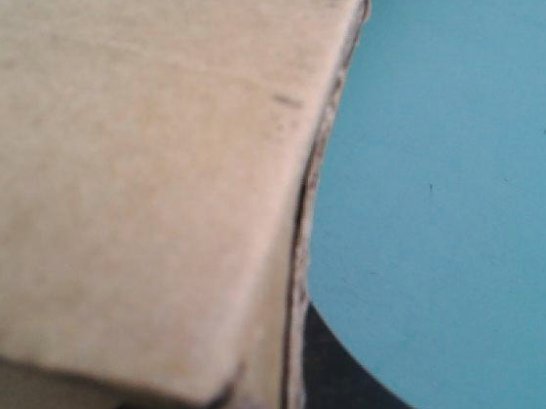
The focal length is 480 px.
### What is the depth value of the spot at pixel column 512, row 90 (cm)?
Around 32.7 cm.

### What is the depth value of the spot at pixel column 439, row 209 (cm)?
Around 28.8 cm.

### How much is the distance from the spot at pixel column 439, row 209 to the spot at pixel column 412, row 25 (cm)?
Around 14.2 cm.

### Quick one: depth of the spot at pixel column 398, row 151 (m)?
Around 0.302 m.

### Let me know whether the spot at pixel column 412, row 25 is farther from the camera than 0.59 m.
No.

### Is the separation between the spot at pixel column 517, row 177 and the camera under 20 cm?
No.

